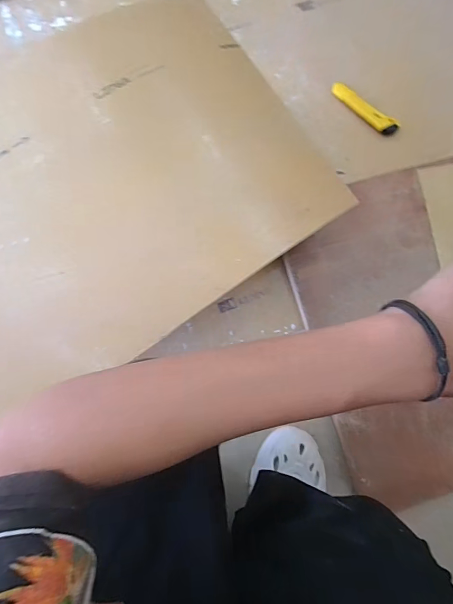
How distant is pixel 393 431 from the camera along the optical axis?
1.993ft

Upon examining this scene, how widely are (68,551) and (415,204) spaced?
69.3 cm

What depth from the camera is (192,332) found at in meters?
0.615

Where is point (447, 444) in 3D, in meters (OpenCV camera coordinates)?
(0.372, 0.240, 0.606)

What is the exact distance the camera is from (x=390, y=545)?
0.264 meters

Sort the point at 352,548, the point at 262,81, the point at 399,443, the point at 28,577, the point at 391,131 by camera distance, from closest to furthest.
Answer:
the point at 28,577, the point at 352,548, the point at 262,81, the point at 399,443, the point at 391,131

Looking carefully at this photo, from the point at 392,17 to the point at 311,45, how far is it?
0.652 ft

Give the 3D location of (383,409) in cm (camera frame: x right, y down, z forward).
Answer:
(26.4, 18.1, 60.8)

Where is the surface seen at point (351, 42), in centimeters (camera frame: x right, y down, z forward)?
(25.4, -52.8, 73.5)

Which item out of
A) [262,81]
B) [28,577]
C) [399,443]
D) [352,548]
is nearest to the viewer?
[28,577]

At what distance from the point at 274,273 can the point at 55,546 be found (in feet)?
1.740

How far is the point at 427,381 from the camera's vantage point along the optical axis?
19.0cm

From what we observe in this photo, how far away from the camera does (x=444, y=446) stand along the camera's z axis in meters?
0.606

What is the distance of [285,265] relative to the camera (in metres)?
0.625

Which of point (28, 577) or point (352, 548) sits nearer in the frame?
point (28, 577)

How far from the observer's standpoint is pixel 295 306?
24.52 inches

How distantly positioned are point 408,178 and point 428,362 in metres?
0.568

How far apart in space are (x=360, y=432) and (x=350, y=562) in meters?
0.344

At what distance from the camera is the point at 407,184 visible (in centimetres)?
64.6

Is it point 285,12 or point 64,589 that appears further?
point 285,12

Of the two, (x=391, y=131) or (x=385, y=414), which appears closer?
(x=385, y=414)

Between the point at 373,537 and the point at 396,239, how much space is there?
0.500 m

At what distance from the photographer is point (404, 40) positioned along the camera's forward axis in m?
0.759
